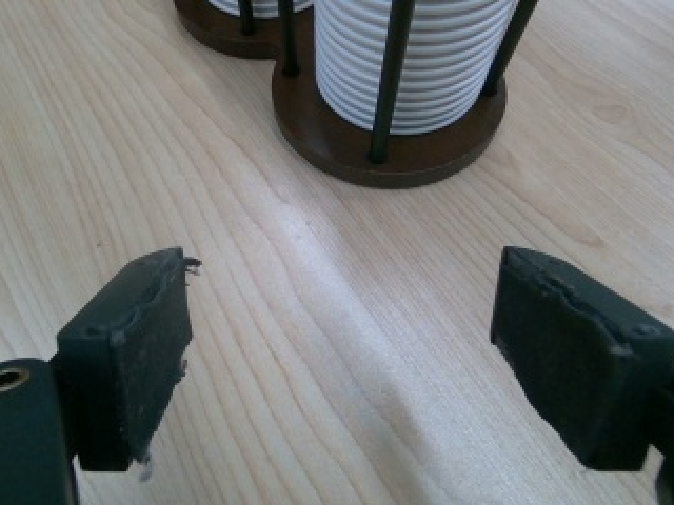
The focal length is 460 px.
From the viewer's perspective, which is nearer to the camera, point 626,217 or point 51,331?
point 51,331

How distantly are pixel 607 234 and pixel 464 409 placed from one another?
0.095 metres

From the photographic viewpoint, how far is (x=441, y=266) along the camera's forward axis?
0.183 metres

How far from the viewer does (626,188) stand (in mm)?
202

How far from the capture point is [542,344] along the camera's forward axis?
3.40 inches

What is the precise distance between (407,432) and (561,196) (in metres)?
0.118

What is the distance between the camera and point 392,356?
0.165 m

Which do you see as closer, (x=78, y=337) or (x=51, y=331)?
(x=78, y=337)

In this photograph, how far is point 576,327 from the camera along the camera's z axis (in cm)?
7.7

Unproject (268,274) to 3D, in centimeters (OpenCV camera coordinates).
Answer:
(-2.7, 0.9, 17.9)

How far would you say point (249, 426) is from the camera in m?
0.153

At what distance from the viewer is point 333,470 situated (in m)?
0.148

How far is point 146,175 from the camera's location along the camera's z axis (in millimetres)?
200

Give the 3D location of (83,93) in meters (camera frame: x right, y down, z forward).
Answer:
(-0.129, -0.081, 0.223)

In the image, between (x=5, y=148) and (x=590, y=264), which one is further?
(x=5, y=148)

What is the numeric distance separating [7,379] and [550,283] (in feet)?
0.298

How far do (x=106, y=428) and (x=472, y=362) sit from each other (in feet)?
0.424
